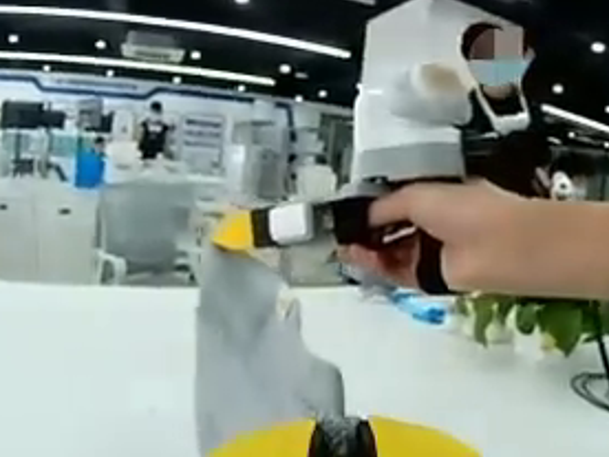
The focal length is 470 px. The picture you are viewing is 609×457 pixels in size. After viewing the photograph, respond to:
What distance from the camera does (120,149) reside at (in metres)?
3.492

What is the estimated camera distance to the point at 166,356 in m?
0.784

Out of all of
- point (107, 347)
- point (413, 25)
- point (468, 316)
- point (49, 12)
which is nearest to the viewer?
point (107, 347)

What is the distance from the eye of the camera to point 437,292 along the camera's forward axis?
0.929 feet

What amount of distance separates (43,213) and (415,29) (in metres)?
3.232

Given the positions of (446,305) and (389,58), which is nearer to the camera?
(446,305)

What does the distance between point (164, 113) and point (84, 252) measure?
3.162 m

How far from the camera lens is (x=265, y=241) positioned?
0.310 meters

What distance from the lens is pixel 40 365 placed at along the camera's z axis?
0.662 m

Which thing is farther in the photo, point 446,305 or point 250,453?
point 446,305

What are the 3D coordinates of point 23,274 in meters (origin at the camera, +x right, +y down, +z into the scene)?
(-1.702, 0.289, 2.445)

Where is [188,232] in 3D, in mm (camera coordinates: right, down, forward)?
(-678, 29, 2683)

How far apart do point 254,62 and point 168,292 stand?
478.7cm

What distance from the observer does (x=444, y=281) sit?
0.264 meters

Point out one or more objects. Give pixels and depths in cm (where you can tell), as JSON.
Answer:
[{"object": "white table", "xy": [3, 378], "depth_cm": 58.6}, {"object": "grey towel", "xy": [250, 360]}]

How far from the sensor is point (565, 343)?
29.10 inches

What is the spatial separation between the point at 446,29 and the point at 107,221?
10.011 ft

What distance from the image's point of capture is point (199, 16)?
16.340 feet
